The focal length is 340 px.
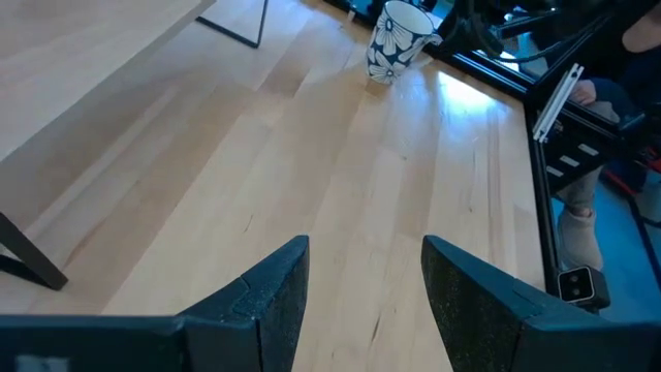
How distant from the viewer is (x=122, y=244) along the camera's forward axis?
1.015ft

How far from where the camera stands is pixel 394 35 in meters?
0.512

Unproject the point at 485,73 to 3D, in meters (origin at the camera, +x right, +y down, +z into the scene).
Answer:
(0.321, -0.243, 0.700)

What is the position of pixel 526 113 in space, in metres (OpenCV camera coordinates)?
(0.411, -0.162, 0.707)

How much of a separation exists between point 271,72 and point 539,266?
1.595ft

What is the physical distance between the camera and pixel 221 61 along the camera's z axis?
1.578ft

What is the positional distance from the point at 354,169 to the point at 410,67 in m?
0.305

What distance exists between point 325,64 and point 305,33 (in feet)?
0.263

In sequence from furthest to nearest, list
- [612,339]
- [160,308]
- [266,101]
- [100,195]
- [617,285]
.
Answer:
[617,285]
[266,101]
[100,195]
[160,308]
[612,339]

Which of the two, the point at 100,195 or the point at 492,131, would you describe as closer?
the point at 100,195

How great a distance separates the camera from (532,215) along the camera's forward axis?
53.5 centimetres

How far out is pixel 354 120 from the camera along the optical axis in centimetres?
50.9

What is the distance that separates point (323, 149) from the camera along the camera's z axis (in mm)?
457

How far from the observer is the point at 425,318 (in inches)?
14.69

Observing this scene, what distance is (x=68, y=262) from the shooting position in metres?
0.288

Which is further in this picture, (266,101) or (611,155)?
(611,155)

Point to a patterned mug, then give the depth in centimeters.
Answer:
(398,40), 51.2 centimeters

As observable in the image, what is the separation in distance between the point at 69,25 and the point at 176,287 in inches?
8.77
